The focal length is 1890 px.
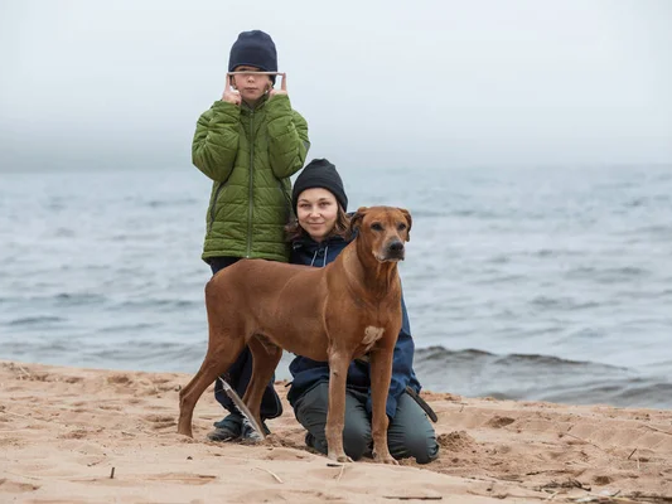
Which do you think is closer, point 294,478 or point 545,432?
point 294,478

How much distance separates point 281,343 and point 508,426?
3.61 meters

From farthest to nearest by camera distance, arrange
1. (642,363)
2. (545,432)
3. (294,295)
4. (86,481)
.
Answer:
(642,363) → (545,432) → (294,295) → (86,481)

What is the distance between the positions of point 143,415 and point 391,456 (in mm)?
4020

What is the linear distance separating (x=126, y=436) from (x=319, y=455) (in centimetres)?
155

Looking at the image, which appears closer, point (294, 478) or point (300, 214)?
point (294, 478)

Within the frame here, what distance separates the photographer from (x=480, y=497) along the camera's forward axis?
27.6 ft

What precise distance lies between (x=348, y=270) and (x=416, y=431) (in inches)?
63.5

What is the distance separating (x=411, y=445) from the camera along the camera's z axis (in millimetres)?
11244

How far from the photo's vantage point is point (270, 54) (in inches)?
479

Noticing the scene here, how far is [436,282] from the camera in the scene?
34193mm

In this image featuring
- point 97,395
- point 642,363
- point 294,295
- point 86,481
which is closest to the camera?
point 86,481

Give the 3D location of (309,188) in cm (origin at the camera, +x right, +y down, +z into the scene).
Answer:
(-16, -39, 1169)

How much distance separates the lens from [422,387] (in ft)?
65.5

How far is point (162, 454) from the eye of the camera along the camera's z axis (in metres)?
9.91

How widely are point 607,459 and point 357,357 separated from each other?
2030 mm

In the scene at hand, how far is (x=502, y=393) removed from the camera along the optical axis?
1910cm

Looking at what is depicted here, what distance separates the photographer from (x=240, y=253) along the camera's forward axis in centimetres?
1188

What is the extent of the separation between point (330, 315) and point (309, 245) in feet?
6.57

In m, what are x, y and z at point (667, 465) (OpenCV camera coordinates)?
(1.94, 1.25, 11.06)

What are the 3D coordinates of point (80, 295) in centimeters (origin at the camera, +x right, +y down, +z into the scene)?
(-446, 76, 3286)

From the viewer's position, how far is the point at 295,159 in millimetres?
11913

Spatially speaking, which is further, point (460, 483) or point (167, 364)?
point (167, 364)
